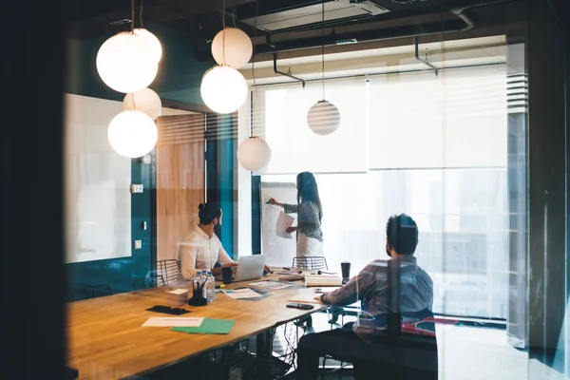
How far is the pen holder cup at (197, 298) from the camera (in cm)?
304.1
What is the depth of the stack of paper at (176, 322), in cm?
265.4
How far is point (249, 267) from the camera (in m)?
3.79
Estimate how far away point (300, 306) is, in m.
3.02
